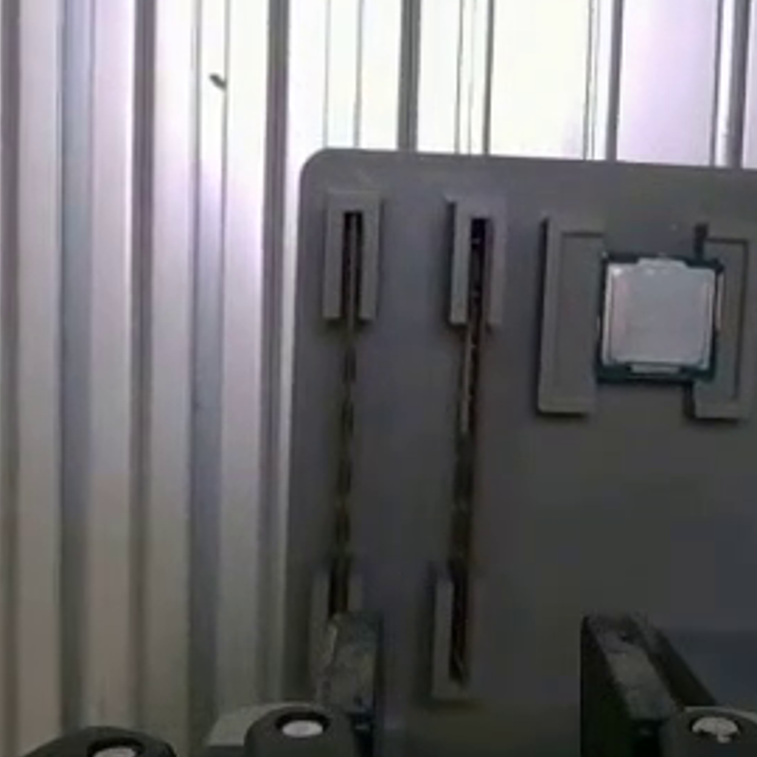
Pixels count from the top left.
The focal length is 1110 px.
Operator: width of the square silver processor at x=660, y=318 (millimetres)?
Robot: 33 millimetres.
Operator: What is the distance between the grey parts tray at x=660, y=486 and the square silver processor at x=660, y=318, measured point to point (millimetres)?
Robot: 54 millimetres.
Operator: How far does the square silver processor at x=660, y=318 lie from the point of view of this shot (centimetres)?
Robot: 32.5 centimetres.
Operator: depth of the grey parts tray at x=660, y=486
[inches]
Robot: 13.4 inches.
